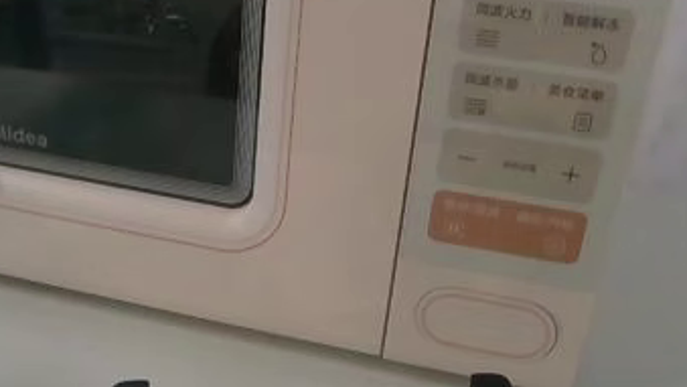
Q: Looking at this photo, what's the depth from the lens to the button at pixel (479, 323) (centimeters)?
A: Roughly 32.9 centimeters.
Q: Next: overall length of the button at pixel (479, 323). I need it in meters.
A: I'd say 0.057 meters.
